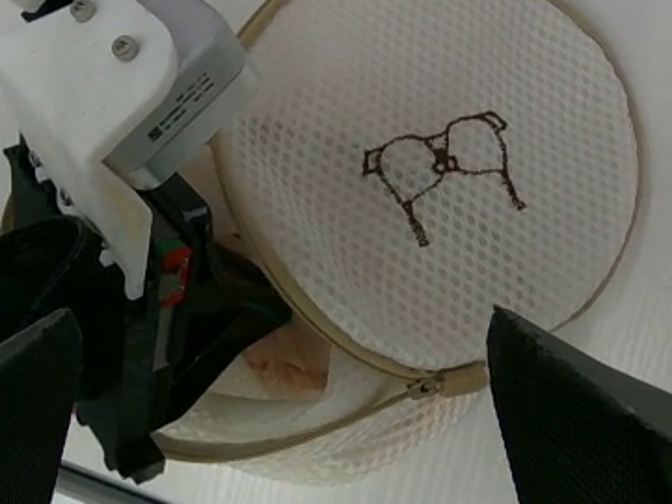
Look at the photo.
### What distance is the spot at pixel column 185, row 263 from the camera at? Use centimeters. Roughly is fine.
The camera sees the spot at pixel column 185, row 263 at a depth of 19 cm.

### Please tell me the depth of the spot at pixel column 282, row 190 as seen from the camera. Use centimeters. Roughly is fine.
Measured from the camera, the spot at pixel column 282, row 190 is 25 cm away.

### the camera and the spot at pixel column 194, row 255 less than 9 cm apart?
No.

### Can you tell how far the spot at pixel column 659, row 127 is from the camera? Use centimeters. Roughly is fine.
Relative to the camera, the spot at pixel column 659, row 127 sits at a depth of 28 cm.

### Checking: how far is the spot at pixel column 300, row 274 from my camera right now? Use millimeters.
The spot at pixel column 300, row 274 has a depth from the camera of 240 mm.

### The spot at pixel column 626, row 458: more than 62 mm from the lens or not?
Yes.

